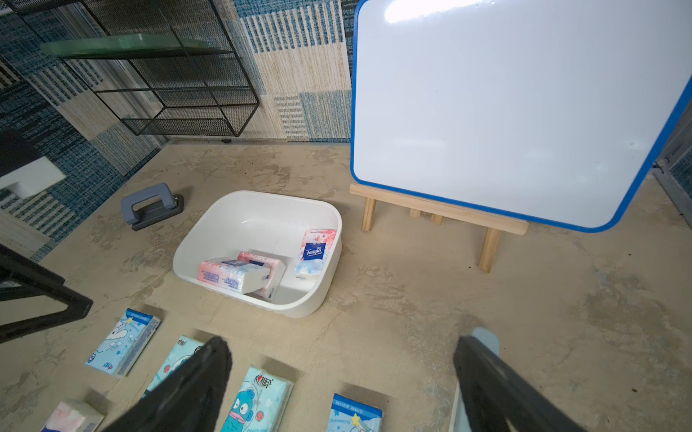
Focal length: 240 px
fingertip-to-white storage box at (x=256, y=222) distance	40.9 centimeters
the tissue packet at (x=318, y=239) lateral displacement from the fingertips	Left by 4.0 centimeters
